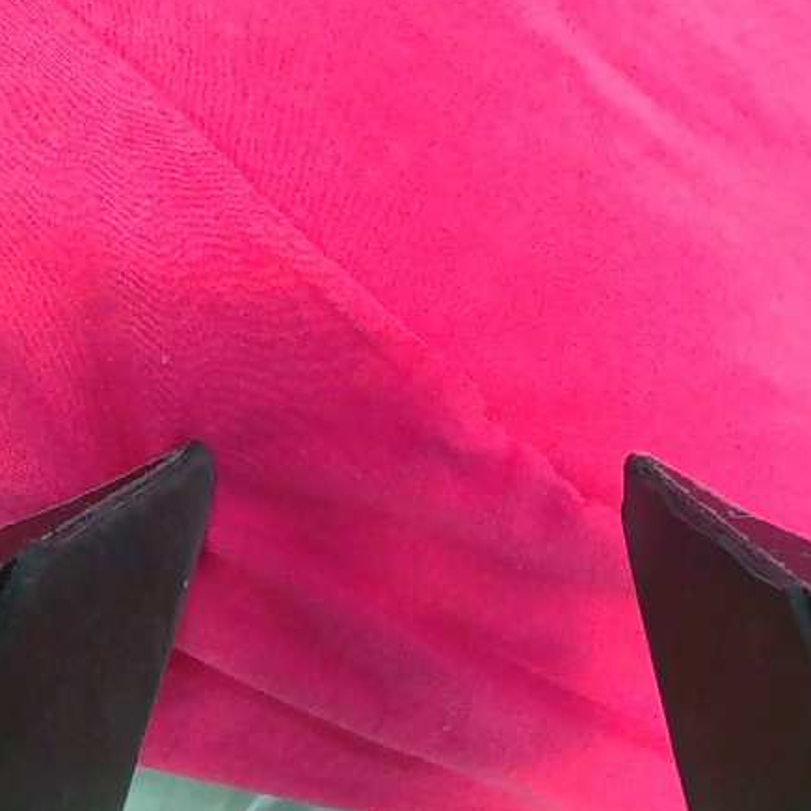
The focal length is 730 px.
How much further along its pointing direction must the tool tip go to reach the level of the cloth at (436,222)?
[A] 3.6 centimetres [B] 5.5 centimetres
B
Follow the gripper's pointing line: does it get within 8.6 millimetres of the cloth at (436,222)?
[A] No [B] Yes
A
